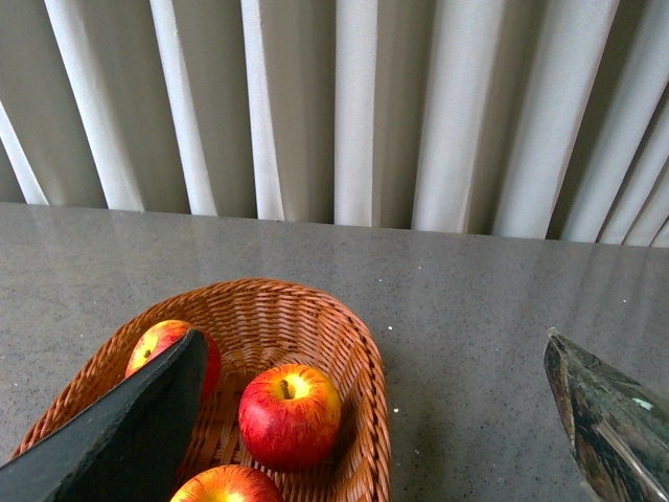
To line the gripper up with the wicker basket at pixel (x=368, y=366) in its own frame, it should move 1.9 centimetres to the right and 16.9 centimetres down.
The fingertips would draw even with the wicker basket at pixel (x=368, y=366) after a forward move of 16.2 centimetres.
